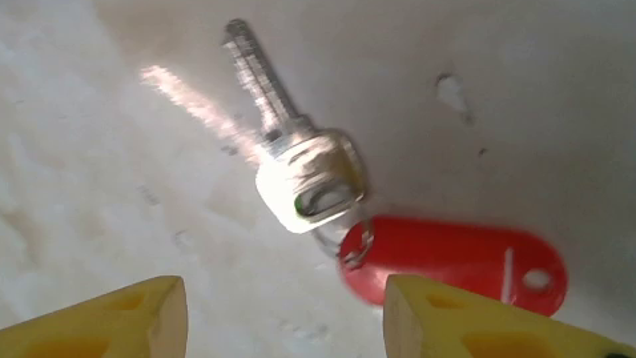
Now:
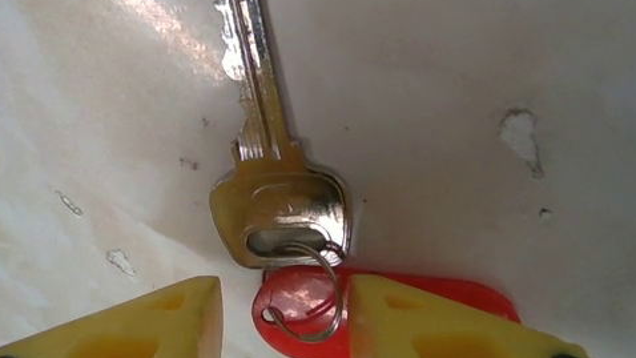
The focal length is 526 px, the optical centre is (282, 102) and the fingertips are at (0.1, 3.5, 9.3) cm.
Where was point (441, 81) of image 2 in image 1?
[388, 62]
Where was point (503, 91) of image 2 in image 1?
[431, 62]
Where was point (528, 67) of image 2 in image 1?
[444, 42]
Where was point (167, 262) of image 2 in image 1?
[219, 237]
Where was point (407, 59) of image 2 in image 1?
[363, 49]
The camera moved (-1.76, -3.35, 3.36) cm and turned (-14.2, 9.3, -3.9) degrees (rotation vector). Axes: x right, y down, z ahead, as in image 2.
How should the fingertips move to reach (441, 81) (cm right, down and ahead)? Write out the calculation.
Match in image 1: (388, 62)
Lens distortion: small
With the camera's turn undone = (388, 62) rotated by (14.2, -9.3, 3.9) degrees = (311, -68)
Parallax in y = -68 − 81 = -149 px
Pixels from centre = -68 − 102 = -170 px
Depth = (focal length × move down − pixels from centre × move ahead) ÷ parallax = (526 × (-3.35) − (-170) × 3.36) ÷ (-149) = (-1762.1 − (-571.2)) ÷ (-149) = -1190.9 ÷ (-149) = 8.0 cm
Right of the camera = (x − centre x) × depth ÷ focal length = (441 − 282) × 8.0 ÷ 526 = 2.4 cm
Down from the camera = (y − centre y) × depth ÷ focal length = (81 − 102) × 8.0 ÷ 526 = -0.3 cm
Offset = (right, down, depth) − fingertips = (2.4, -0.3, 8.0) − (0.1, 3.5, 9.3) = (2.3, -3.8, -1.3) cm
Between the fingers? no
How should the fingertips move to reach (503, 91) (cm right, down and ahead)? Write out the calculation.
Match in image 1: (431, 62)
Lens distortion: small
With the camera's turn undone = (431, 62) rotated by (14.2, -9.3, 3.9) degrees = (354, -63)
Parallax in y = -63 − 91 = -154 px
Pixels from centre = -63 − 102 = -165 px
Depth = (focal length × move down − pixels from centre × move ahead) ÷ parallax = (526 × (-3.35) − (-165) × 3.36) ÷ (-154) = (-1762.1 − (-554.4)) ÷ (-154) = -1207.7 ÷ (-154) = 7.8 cm
Right of the camera = (x − centre x) × depth ÷ focal length = (503 − 282) × 7.8 ÷ 526 = 3.3 cm
Down from the camera = (y − centre y) × depth ÷ focal length = (91 − 102) × 7.8 ÷ 526 = -0.2 cm
Offset = (right, down, depth) − fingertips = (3.3, -0.2, 7.8) − (0.1, 3.5, 9.3) = (3.2, -3.7, -1.5) cm
Between the fingers? no
